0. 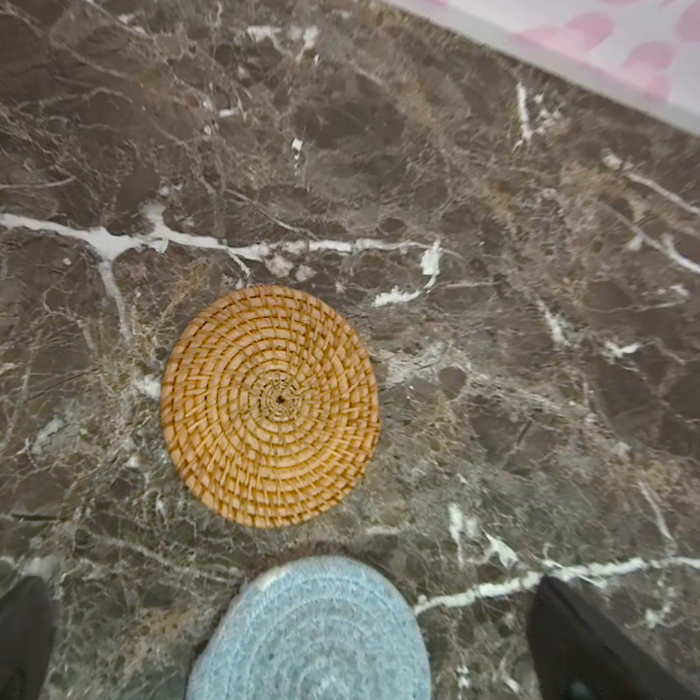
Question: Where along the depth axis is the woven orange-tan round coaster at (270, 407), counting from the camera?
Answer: 0.232 metres.

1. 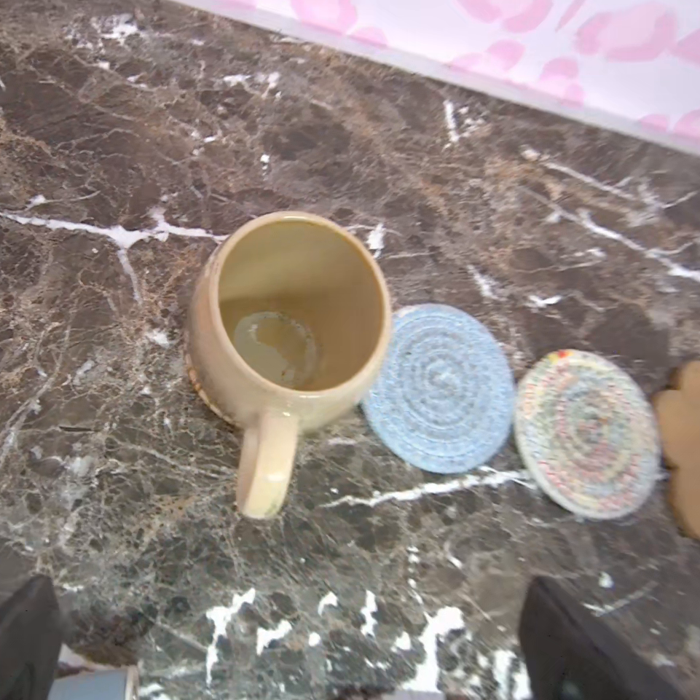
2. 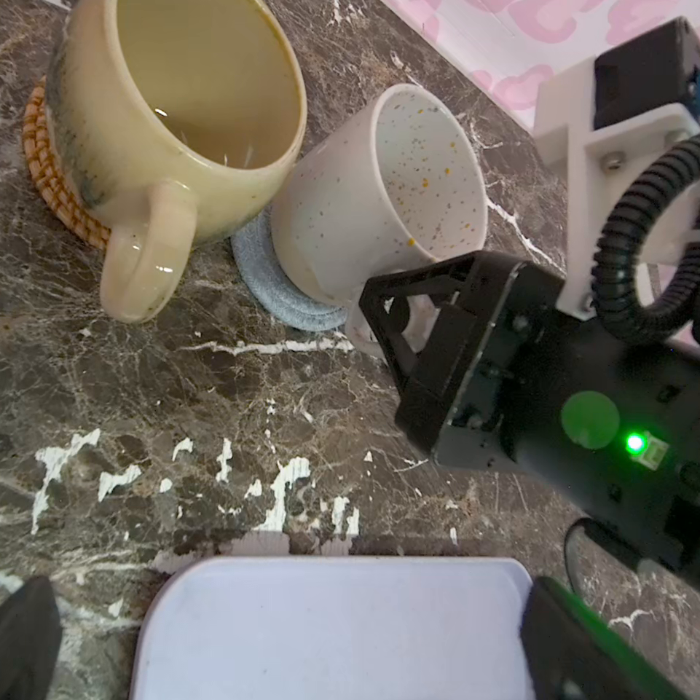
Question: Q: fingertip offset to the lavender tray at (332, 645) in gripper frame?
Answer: Right: 0.028 metres / down: 0.182 metres / forward: 0.106 metres.

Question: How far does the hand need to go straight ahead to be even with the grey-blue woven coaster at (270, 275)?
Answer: 0.211 metres.

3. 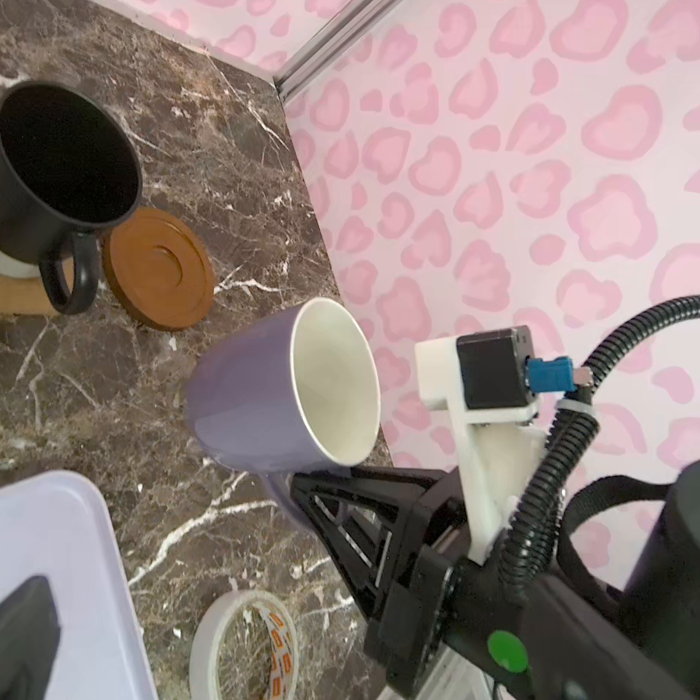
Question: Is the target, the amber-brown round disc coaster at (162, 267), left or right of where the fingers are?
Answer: Left.

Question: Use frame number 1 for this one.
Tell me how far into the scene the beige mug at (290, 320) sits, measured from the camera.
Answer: 0.314 metres.

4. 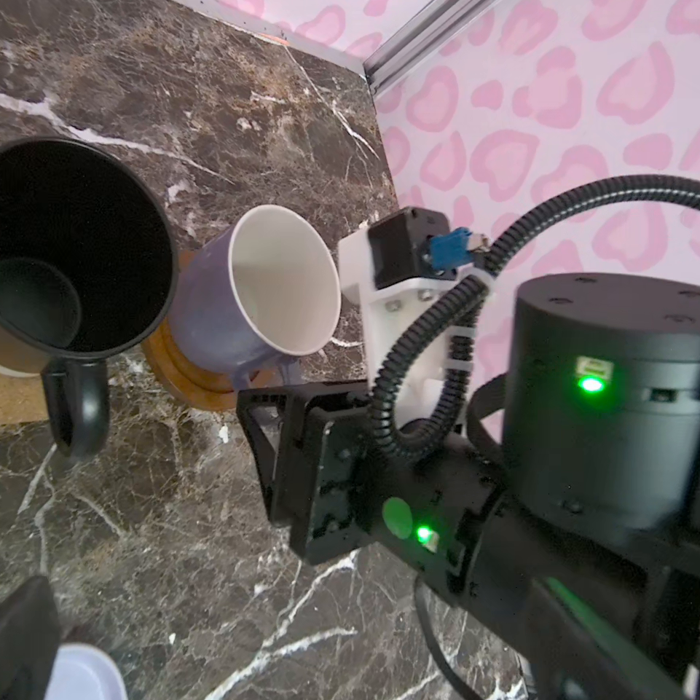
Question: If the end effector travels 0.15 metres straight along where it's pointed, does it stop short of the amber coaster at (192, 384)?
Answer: Yes.

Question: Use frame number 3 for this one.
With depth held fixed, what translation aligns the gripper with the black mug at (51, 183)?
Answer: Left: 0.166 metres / up: 0.014 metres.

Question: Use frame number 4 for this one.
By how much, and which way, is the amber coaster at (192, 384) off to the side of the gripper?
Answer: Left: 0.059 metres.

